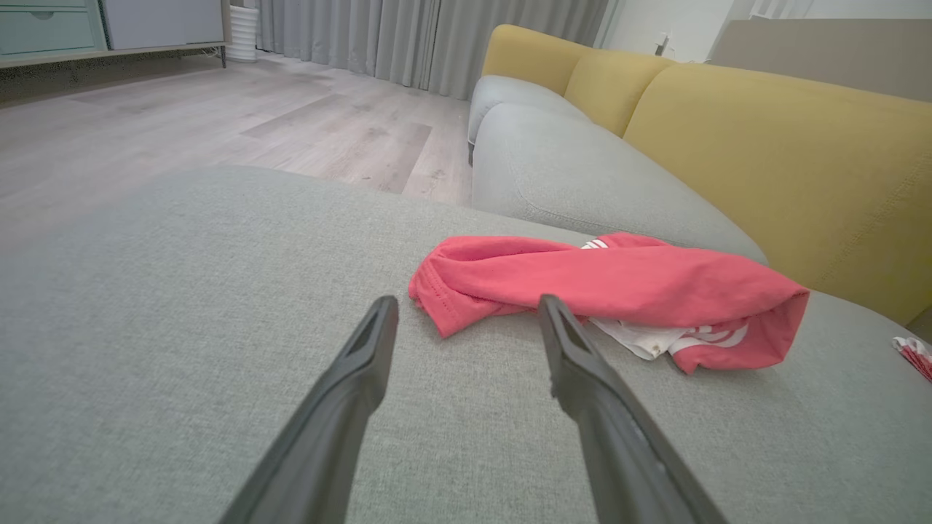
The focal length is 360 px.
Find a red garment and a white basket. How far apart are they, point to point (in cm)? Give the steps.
Red garment: at (649, 282), depth ≈ 26.5 cm
White basket: at (241, 52), depth ≈ 259.8 cm
Difference in the image plane ≈ 251.4 cm
Depth difference = 259.8 - 26.5 = 233.3 cm
Straight-line distance = sqrt(difference in the image plane^2 + depth difference^2) = sqrt(251.4^2 + 233.3^2) = 343.0 cm
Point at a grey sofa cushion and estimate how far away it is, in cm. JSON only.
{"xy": [561, 175], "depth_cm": 71.6}
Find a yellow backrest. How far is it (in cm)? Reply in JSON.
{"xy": [801, 151], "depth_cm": 72.6}
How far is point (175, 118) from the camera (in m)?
1.453
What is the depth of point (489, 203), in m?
0.775
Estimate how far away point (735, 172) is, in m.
0.896
